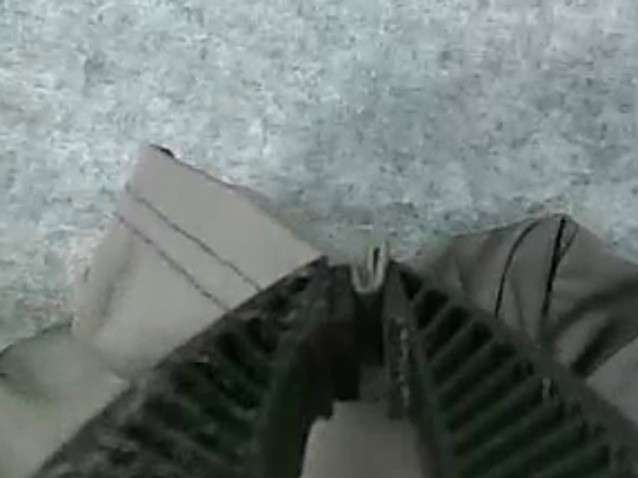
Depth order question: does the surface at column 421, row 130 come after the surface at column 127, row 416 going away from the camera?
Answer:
yep
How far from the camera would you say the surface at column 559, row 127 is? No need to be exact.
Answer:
27 centimetres
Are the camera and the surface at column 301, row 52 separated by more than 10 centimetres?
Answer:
yep
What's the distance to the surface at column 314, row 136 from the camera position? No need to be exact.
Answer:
28 centimetres
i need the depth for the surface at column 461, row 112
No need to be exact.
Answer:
28 centimetres
